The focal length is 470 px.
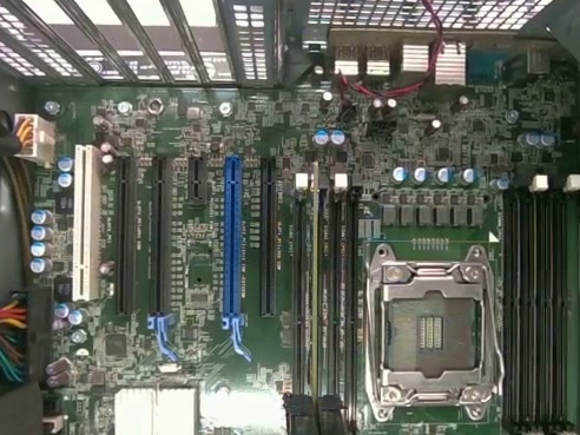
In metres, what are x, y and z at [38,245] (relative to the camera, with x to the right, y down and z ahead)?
(-0.140, 0.016, 0.257)

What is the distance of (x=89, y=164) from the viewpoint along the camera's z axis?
0.840ft

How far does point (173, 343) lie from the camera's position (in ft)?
0.866

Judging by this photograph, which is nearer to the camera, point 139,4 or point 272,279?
point 139,4

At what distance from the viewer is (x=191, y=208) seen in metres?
0.270

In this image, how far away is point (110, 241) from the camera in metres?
0.265

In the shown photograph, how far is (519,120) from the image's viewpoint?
0.918 feet

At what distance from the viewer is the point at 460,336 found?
0.267 m

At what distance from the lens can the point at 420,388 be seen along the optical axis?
263 mm

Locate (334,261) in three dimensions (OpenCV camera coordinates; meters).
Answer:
(0.026, 0.025, 0.269)

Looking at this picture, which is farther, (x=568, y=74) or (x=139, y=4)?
(x=568, y=74)

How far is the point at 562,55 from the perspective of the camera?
0.271m

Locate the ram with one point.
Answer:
[315, 291]

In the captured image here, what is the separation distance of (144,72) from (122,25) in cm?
5.5

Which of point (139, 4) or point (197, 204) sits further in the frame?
point (197, 204)

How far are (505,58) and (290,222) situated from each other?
15.6 centimetres

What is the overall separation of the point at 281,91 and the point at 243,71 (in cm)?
3.2

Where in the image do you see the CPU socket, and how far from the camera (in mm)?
(432, 324), 267 mm

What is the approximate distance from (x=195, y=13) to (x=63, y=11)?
0.053 meters
